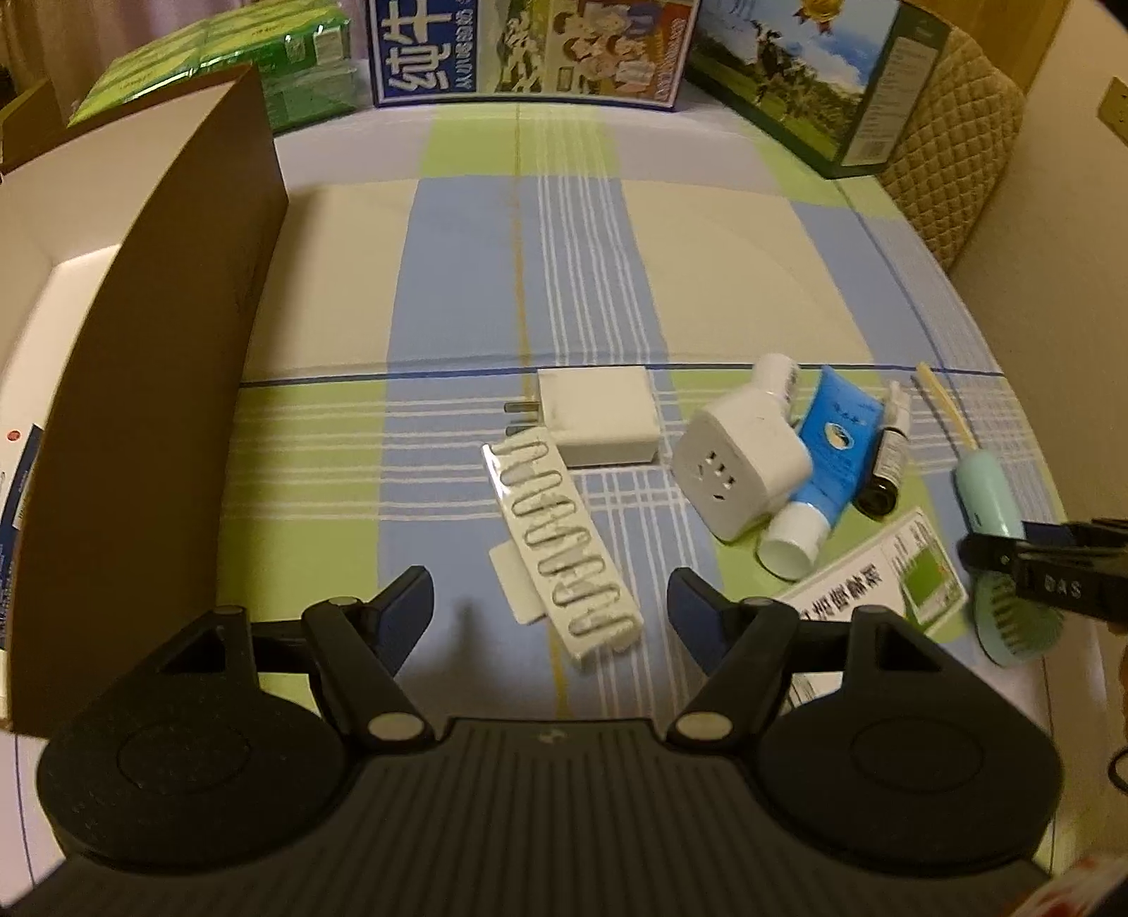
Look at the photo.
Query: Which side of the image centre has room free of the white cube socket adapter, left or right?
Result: Left.
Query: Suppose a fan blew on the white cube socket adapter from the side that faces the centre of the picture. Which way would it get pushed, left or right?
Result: Right.
